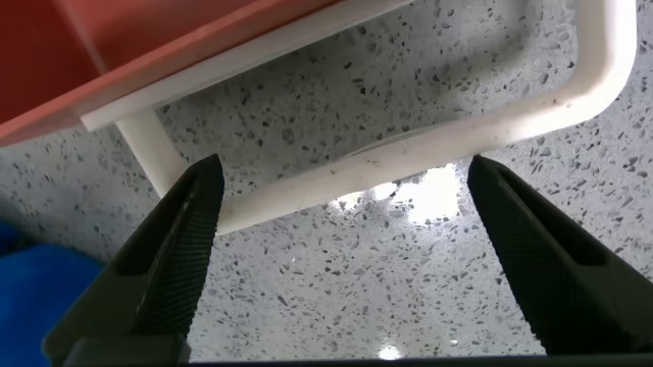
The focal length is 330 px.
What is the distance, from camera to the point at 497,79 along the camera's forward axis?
0.13m

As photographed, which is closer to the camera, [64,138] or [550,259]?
[550,259]

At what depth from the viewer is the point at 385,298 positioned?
0.572ft

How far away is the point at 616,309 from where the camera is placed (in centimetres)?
6.3

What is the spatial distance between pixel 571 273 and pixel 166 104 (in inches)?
5.88

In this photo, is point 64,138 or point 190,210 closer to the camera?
point 190,210

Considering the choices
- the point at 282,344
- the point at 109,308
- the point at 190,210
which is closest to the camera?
the point at 109,308

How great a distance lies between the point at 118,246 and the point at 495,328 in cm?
20.7

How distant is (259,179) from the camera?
15.4cm

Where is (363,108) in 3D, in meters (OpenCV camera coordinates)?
(0.018, -0.031, 0.139)

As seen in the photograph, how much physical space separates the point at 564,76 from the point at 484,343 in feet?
0.46

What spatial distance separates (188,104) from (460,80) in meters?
0.12

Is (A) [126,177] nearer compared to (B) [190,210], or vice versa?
(B) [190,210]

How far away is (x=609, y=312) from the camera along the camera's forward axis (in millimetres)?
63

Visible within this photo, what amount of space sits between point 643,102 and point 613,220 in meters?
0.05

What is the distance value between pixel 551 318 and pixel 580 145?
97 mm

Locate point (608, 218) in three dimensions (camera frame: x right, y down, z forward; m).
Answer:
(0.132, 0.017, 0.150)

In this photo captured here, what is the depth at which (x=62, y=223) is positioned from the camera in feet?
0.56

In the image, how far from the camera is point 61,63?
0.12 meters

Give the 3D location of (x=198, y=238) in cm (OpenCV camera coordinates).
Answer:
(-3.4, 1.6, 9.2)

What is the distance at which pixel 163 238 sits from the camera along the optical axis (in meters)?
0.08

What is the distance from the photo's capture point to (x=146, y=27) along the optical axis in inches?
5.22

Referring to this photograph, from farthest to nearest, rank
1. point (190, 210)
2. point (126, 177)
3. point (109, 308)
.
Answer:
point (126, 177), point (190, 210), point (109, 308)
